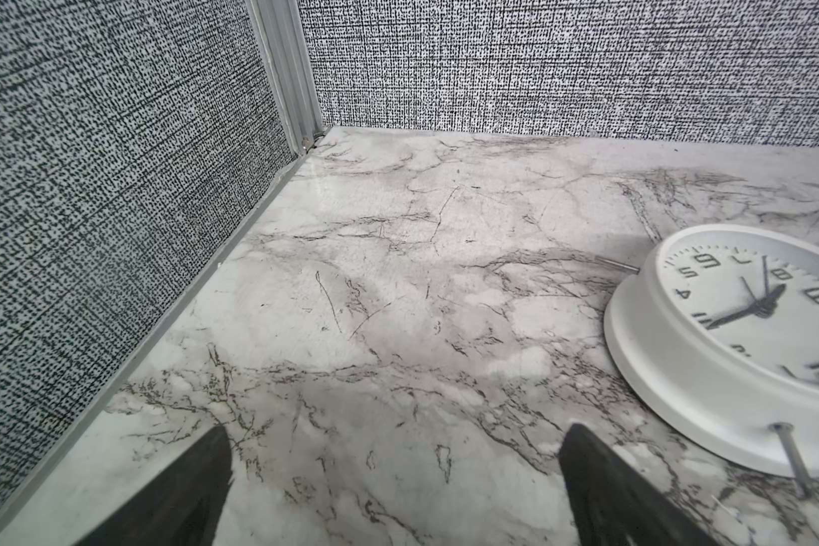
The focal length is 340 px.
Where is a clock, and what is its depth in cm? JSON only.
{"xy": [731, 323], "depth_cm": 16.3}
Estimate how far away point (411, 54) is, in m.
0.411
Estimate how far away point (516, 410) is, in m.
0.187
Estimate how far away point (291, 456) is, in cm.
18.1
